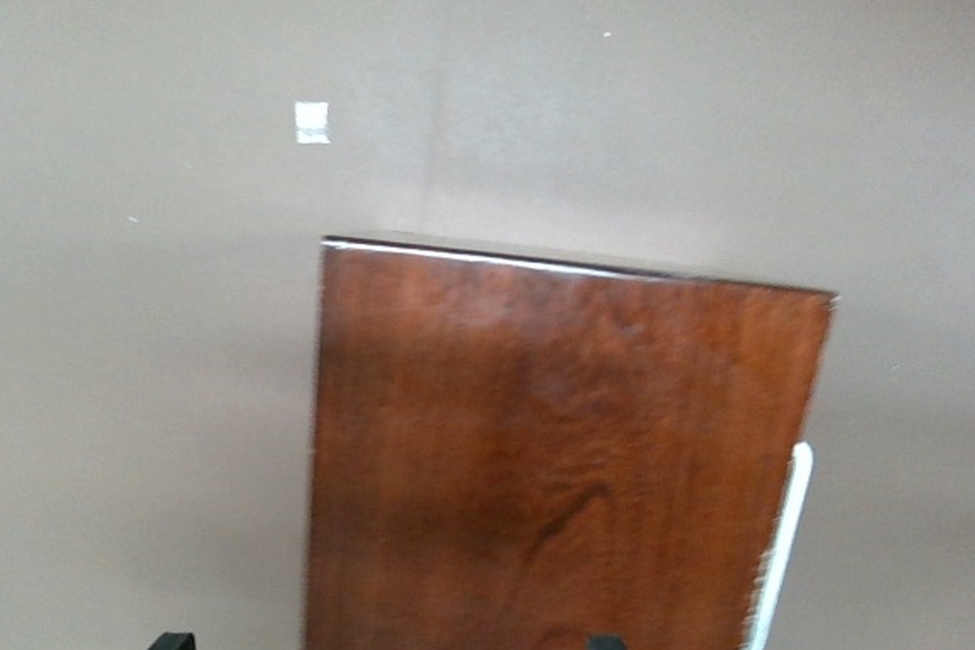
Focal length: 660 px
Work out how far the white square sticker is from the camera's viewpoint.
50.9 cm
